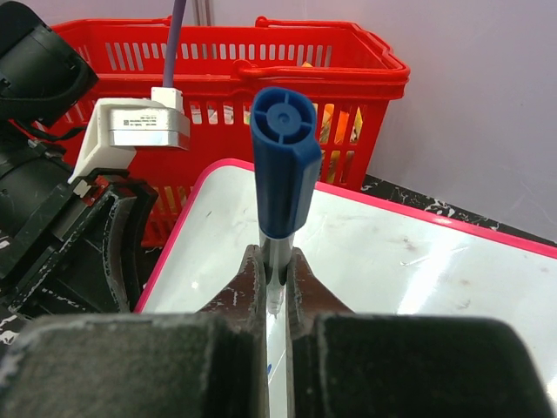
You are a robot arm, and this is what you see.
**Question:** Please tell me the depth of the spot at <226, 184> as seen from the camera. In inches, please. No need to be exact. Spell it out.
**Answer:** ten inches

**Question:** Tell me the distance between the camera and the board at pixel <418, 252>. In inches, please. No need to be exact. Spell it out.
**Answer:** eight inches

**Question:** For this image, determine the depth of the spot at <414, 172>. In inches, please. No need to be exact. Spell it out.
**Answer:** twenty-three inches

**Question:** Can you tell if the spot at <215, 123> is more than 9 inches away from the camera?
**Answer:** yes

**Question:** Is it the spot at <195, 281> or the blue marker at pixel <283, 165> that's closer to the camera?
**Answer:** the blue marker at pixel <283, 165>

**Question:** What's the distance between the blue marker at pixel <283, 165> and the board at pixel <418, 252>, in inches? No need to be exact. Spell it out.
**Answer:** six inches

